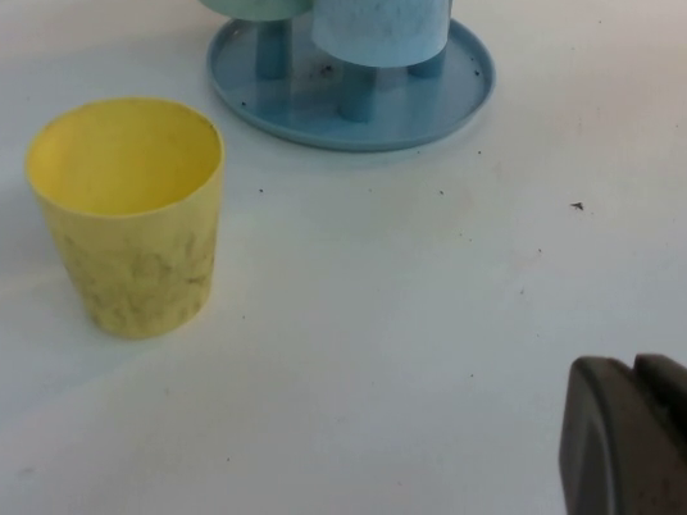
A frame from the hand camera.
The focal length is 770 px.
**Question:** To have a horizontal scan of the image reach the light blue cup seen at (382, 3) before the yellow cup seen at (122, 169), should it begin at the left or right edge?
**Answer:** right

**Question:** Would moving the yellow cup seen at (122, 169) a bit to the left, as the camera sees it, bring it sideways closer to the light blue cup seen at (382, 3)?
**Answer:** no

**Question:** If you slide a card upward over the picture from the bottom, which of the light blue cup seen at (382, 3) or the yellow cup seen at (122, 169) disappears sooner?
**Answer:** the yellow cup

